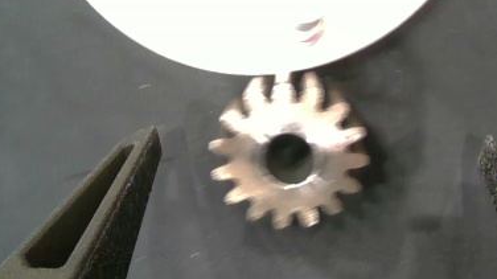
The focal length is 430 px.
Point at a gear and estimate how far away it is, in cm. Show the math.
Pixel: (271, 165)
Edges: (245, 200), (336, 101)
Apparent size = sqrt((336 - 245)**2 + (200 - 101)**2) = 134 px
True size ~ 4.1 cm
Distance = focal length * true size / apparent size = 430 * 4.1 / 134 = 13.2 cm
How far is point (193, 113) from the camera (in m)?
0.14
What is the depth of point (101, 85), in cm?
14.0
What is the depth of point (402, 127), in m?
0.14
